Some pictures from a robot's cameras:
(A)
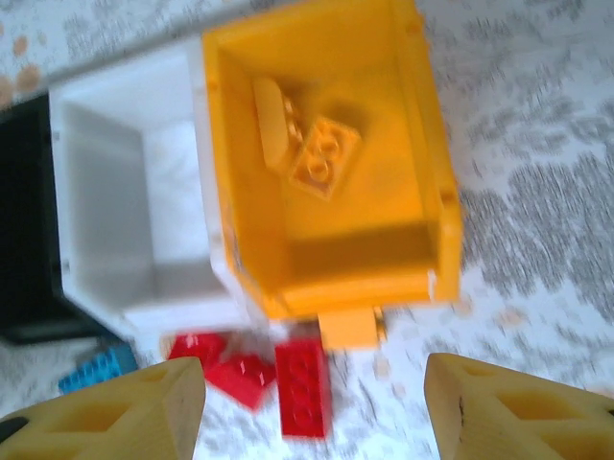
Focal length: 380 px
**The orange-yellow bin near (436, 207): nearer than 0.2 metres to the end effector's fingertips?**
Yes

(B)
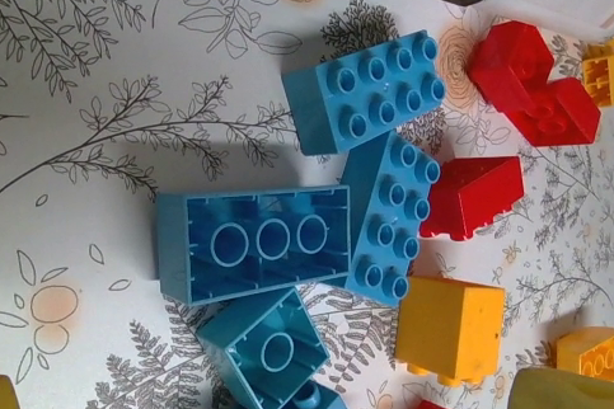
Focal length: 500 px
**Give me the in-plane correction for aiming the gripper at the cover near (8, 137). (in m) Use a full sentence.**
The alignment correction needed for the cover near (8, 137) in the gripper's frame is 0.068 metres left and 0.032 metres up.

